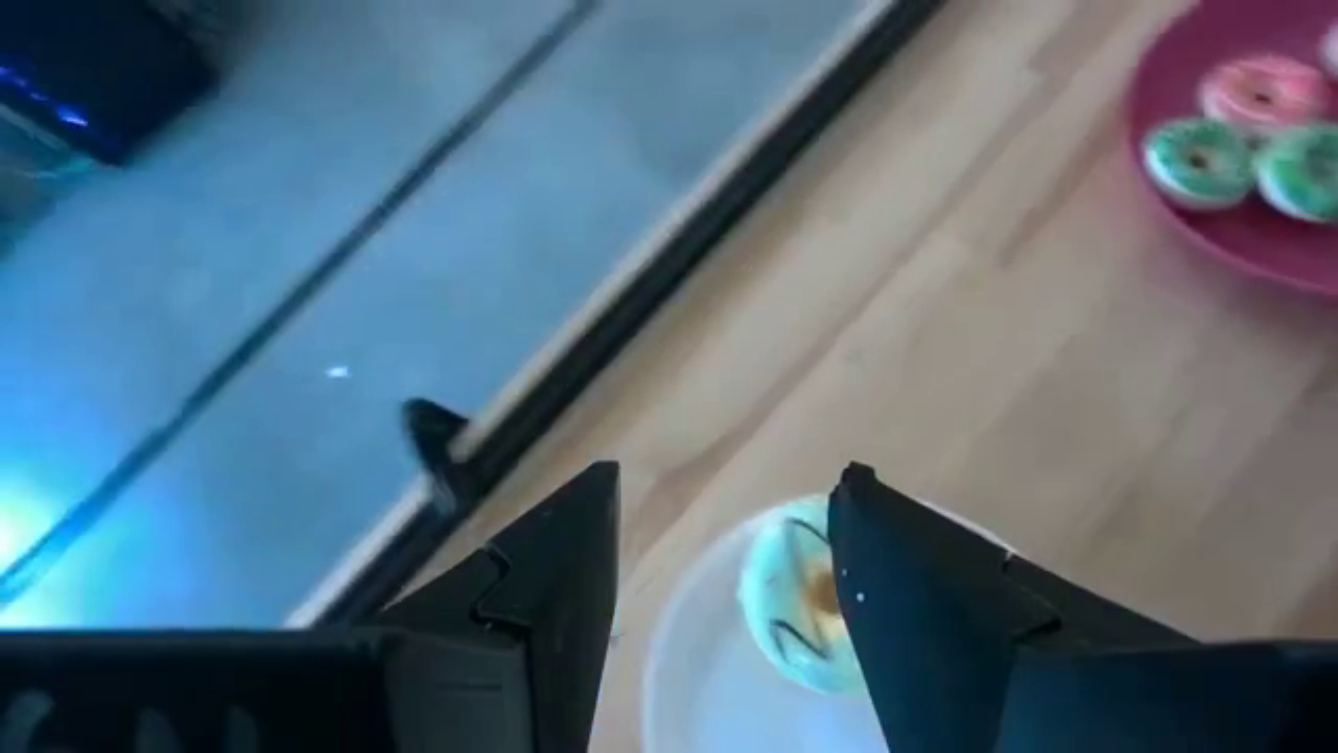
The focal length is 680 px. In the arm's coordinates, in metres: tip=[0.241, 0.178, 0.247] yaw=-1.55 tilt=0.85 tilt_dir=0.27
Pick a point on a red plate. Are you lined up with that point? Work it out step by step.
Red plate: pixel (1284, 249)
Going straight down, the gripper lands at: (840, 646)
Offset right in the picture ≈ 0.230 m
Offset up in the picture ≈ 0.168 m
Picture right, in the arm's axes = (cos(yaw), sin(yaw)) = (cos(-1.55), sin(-1.55)) = (0.021, -1.000)
Picture up, in the arm's axes = (-sin(yaw), cos(yaw)) = (1.000, 0.021)
Move = offset right * picture right + offset up * picture up = 0.230 * (0.021, -1.000) + 0.168 * (1.000, 0.021) = (0.173, -0.226) m
Goal = tip + move = (0.241, 0.178) + (0.173, -0.226) = (0.414, -0.048) m
Distance to move = sqrt(0.173^2 + (-0.226)^2) = 0.285 m
Lined up (within 0.02 m)? 0.285 >= 0.02, so no
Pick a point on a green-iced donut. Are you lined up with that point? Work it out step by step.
Green-iced donut: pixel (1196, 149)
Going straight down, the gripper lands at: (840, 646)
Offset right in the picture ≈ 0.203 m
Offset up in the picture ≈ 0.221 m
Picture right, in the arm's axes = (cos(yaw), sin(yaw)) = (cos(-1.55), sin(-1.55)) = (0.021, -1.000)
Picture up, in the arm's axes = (-sin(yaw), cos(yaw)) = (1.000, 0.021)
Move = offset right * picture right + offset up * picture up = 0.203 * (0.021, -1.000) + 0.221 * (1.000, 0.021) = (0.225, -0.198) m
Goal = tip + move = (0.241, 0.178) + (0.225, -0.198) = (0.466, -0.020) m
Distance to move = sqrt(0.225^2 + (-0.198)^2) = 0.300 m
Lined up (within 0.02 m)? 0.300 >= 0.02, so no
